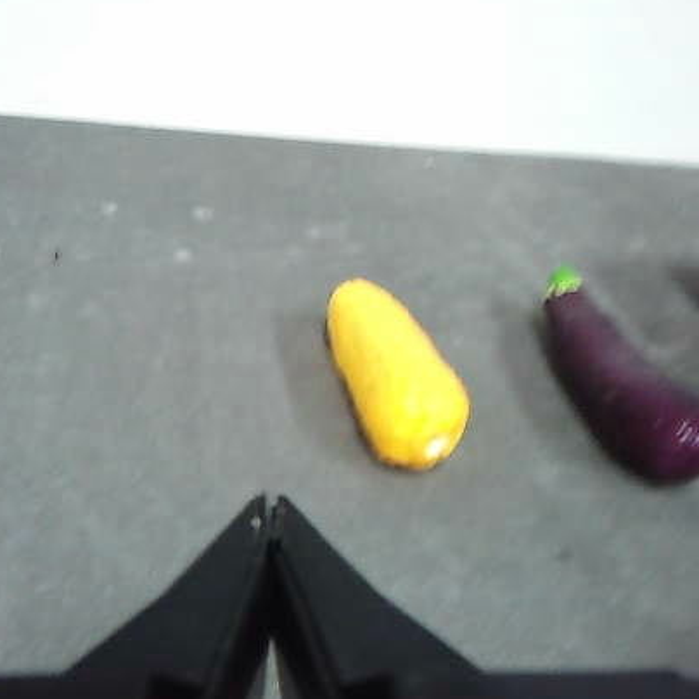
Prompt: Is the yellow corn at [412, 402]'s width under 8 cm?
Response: yes

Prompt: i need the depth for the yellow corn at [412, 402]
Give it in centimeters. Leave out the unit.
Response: 32.9

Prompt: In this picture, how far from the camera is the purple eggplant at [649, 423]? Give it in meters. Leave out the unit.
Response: 0.345

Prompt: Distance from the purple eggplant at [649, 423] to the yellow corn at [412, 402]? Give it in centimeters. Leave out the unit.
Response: 10.8

